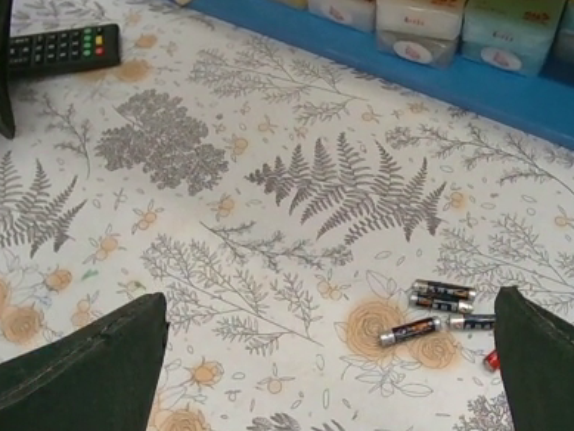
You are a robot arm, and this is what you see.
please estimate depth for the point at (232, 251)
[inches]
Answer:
~17.2 inches
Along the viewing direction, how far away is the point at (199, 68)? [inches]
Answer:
~21.3 inches
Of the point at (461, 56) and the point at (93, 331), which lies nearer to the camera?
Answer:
The point at (93, 331)
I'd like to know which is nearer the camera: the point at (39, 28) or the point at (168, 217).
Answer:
The point at (168, 217)
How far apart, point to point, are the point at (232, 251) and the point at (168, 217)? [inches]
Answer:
~2.4 inches
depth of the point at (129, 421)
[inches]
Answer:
~4.9 inches
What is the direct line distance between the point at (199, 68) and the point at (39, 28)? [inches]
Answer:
~7.2 inches
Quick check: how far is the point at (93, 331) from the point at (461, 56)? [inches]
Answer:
~17.6 inches
